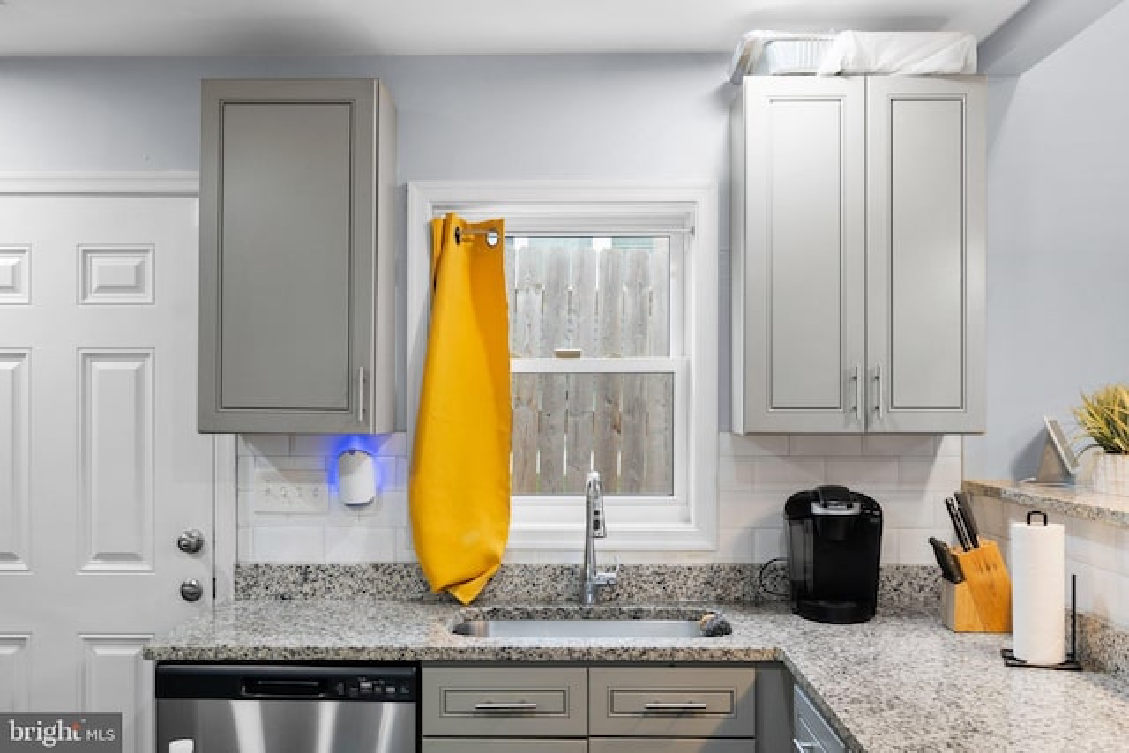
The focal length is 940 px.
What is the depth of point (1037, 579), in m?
2.111
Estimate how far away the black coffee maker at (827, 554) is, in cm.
255.1
